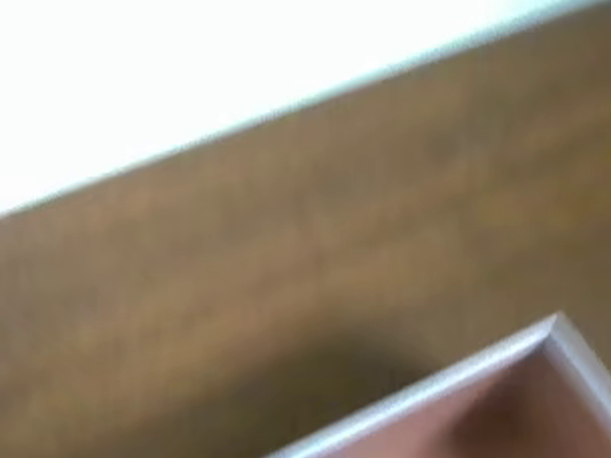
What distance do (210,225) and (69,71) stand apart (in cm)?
10.3

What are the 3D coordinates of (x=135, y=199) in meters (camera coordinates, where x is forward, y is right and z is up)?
(0.380, -0.096, 0.016)

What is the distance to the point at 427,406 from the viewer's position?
0.745ft

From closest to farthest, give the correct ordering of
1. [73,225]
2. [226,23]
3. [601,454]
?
[601,454] < [226,23] < [73,225]

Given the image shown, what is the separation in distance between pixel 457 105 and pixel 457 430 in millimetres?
207

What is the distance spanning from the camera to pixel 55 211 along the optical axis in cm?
37.9

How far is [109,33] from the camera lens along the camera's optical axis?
324 millimetres

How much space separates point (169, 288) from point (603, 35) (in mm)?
325

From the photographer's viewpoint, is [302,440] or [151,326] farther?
[151,326]

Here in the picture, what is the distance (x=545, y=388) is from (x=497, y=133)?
19.8 centimetres

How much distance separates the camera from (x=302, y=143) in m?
0.395

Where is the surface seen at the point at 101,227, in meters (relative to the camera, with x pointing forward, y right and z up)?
(0.370, -0.112, 0.000)

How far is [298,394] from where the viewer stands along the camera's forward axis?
0.307m

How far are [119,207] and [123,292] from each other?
55 mm

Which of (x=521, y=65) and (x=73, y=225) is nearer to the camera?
(x=73, y=225)

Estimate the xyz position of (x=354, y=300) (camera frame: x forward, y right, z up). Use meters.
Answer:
(0.333, 0.025, -0.037)

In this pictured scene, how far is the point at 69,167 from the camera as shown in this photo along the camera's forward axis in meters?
0.378

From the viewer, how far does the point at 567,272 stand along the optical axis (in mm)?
334

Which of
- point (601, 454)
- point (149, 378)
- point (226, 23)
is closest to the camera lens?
point (601, 454)

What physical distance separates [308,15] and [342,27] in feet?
0.081

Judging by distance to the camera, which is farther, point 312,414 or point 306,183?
point 306,183

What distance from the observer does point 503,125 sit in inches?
15.46

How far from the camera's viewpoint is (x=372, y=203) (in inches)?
14.43
